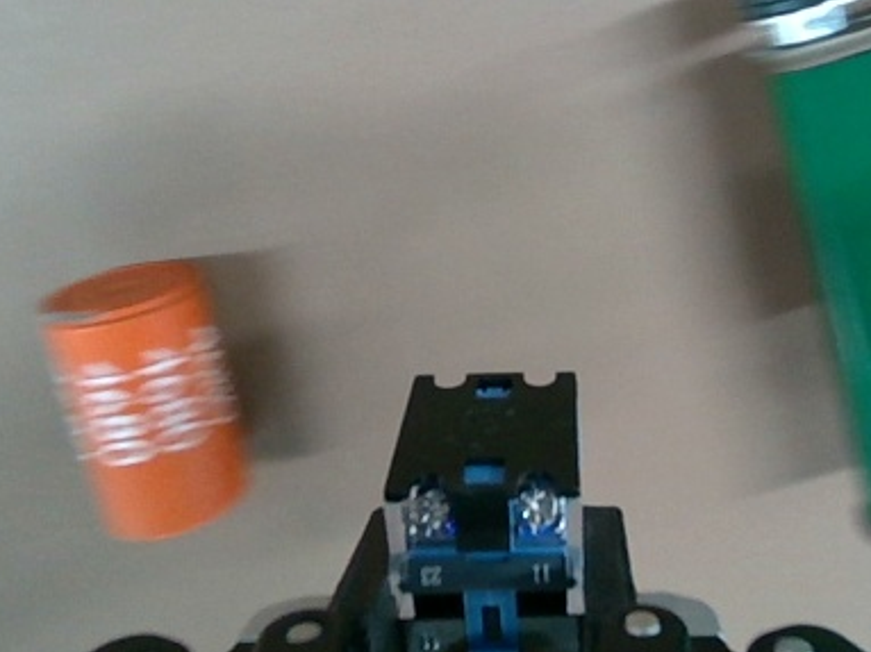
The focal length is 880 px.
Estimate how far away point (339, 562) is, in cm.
33.9
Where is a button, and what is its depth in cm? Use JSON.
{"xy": [483, 530], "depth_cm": 13.2}
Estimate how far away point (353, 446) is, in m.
0.32
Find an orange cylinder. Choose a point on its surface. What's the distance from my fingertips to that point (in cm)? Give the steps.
Where the fingertips would meet: pixel (497, 558), depth ≈ 16.4 cm
Orange cylinder: pixel (148, 398), depth ≈ 26.9 cm
Ahead = object depth − fingertip depth = 26.9 − 16.4 = 10.5 cm
Right of the fingertips ≈ -11.4 cm
Down from the fingertips ≈ -0.9 cm
Straight-line distance = √(ahead² + right² + down²) = √(10.5² + (-11.4)² + (-0.9)²) = 15.5 cm
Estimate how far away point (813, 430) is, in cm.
33.4
